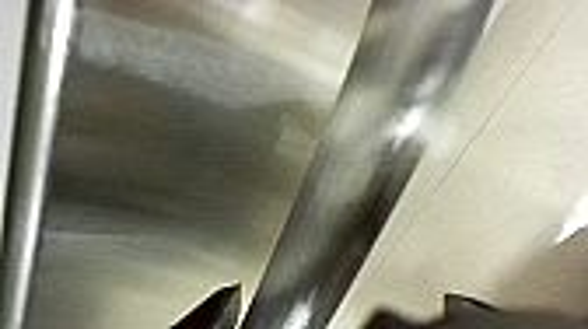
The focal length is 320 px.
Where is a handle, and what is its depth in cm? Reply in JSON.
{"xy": [369, 166], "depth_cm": 14.1}
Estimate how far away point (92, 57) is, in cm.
13.8
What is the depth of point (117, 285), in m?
0.233
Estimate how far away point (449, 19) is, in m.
0.134
